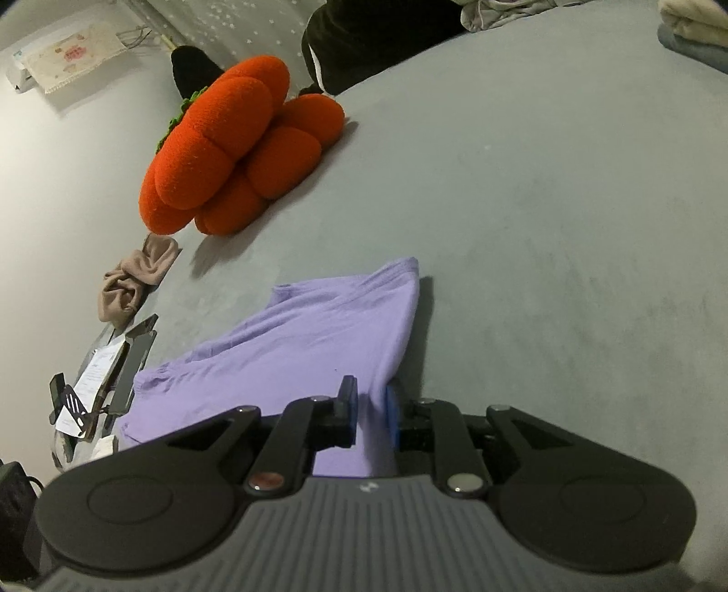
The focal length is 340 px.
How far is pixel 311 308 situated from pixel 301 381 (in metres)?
0.056

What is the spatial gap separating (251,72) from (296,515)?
0.557 metres

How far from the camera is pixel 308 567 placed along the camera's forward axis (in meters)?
0.037

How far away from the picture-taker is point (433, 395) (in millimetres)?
157

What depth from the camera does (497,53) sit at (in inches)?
17.15

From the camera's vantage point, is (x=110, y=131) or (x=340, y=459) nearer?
(x=340, y=459)

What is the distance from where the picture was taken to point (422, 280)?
0.213 metres

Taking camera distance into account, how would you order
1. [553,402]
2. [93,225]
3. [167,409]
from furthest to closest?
[93,225] > [167,409] > [553,402]

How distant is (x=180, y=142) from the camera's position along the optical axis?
40.2cm

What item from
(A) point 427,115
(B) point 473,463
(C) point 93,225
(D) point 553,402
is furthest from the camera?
(C) point 93,225

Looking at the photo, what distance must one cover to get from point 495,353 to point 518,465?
0.316 ft

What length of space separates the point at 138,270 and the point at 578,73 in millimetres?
1019

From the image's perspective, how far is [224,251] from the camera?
540 mm

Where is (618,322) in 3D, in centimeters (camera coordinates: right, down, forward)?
(11.1, 1.0, 11.9)

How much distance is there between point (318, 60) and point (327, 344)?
111.9 centimetres

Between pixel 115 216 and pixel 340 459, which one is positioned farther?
pixel 115 216

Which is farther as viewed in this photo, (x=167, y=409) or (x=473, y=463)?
(x=167, y=409)

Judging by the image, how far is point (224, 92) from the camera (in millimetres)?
390

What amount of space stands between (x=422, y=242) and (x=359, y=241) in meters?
0.072

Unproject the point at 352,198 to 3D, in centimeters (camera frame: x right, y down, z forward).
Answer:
(-1.6, -11.2, 35.8)

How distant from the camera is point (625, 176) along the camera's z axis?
15.6cm

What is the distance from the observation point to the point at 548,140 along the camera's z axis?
0.223 m

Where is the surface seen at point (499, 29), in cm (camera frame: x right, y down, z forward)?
(31.4, -64.1, 55.9)
